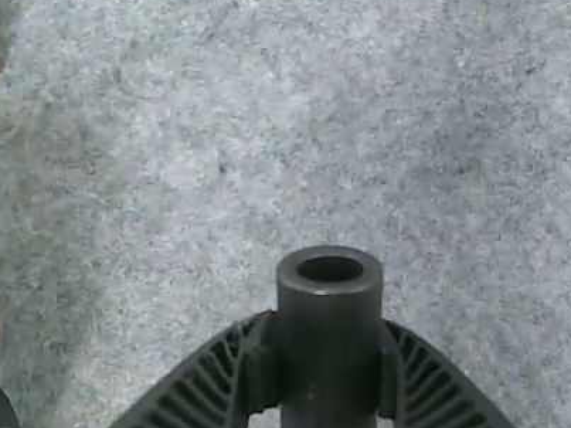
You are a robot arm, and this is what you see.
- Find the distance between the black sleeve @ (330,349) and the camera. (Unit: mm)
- 113mm from the camera.
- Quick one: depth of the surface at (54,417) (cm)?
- Depth: 28.8cm.
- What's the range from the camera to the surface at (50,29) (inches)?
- Roughly 13.2in from the viewpoint.
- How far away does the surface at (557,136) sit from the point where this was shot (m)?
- 0.269m.
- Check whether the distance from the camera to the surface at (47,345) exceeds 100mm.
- yes
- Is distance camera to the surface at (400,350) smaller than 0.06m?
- no
